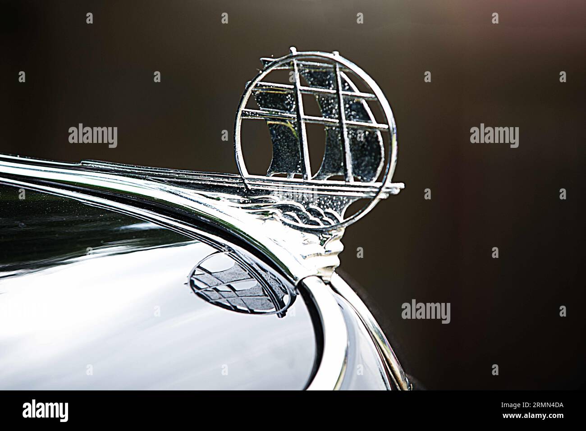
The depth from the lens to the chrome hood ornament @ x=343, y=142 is 335 mm.
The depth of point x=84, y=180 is 410 mm.
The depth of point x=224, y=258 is 356 mm.
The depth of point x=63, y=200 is 419 mm.
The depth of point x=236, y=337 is 300 mm.
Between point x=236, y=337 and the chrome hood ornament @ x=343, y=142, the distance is 100 mm.
